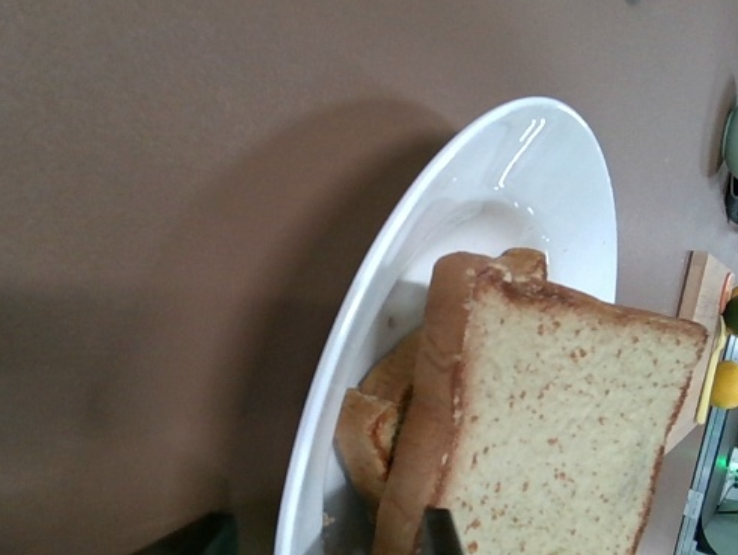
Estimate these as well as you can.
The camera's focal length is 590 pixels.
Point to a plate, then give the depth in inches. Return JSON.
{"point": [511, 175], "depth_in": 8}
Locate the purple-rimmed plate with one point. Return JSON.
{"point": null}
